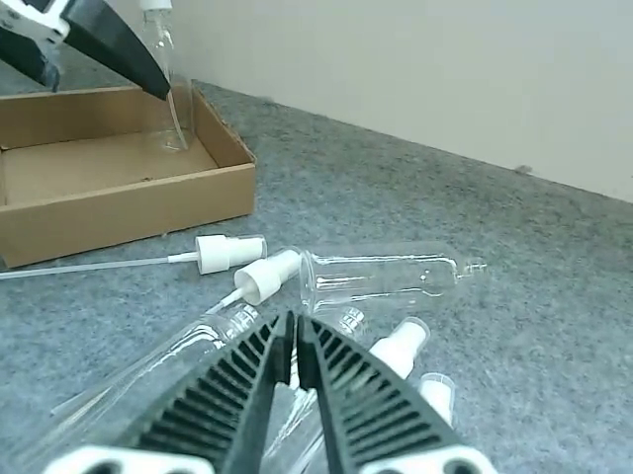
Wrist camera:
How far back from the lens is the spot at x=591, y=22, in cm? 33.6 cm
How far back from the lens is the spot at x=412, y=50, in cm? 39.7 cm
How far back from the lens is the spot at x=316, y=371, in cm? 11.1 cm
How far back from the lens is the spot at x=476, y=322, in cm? 26.5 cm
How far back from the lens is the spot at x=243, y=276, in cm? 25.3 cm
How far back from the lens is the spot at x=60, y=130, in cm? 35.5 cm
